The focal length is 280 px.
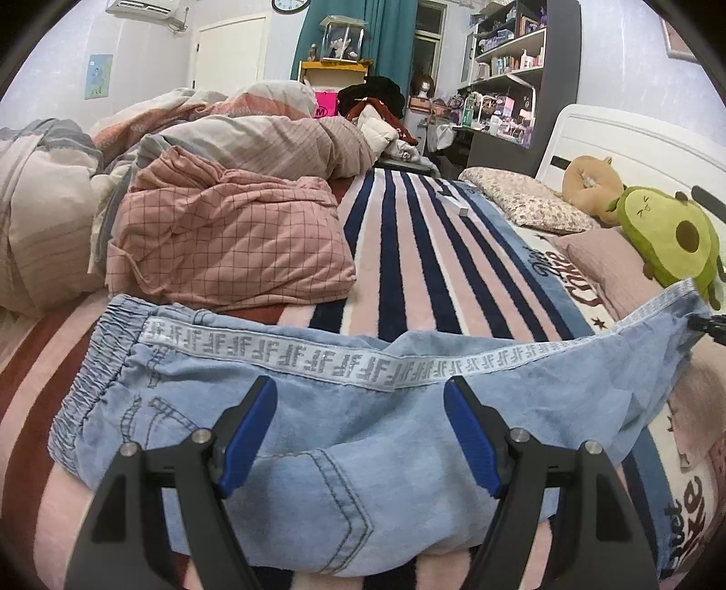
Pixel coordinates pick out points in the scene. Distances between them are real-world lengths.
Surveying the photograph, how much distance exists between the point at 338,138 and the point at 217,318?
2.122 feet

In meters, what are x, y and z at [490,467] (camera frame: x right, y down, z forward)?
(0.038, 0.047, 0.065)

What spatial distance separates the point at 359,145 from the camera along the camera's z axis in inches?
30.80

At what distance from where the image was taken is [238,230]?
269 mm

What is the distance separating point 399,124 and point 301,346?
197.5 centimetres

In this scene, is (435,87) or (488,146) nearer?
(488,146)

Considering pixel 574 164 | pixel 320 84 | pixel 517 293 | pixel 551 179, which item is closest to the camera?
pixel 517 293

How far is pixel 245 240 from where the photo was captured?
0.274m

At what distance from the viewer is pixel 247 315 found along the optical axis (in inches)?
11.12

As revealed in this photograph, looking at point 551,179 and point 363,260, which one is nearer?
point 363,260

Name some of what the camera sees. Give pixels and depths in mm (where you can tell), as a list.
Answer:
- pink checked quilt (227, 245): 267 mm
- striped blanket (409, 254): 457 mm
- white headboard (626, 150)

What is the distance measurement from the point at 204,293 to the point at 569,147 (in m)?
1.512

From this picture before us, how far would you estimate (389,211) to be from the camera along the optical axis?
634 mm

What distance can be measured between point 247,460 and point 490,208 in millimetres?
956

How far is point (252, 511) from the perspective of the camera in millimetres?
90

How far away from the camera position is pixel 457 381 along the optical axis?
11.2 cm

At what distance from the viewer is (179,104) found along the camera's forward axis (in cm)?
38.8

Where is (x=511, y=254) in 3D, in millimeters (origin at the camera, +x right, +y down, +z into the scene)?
(325, -110, 530)
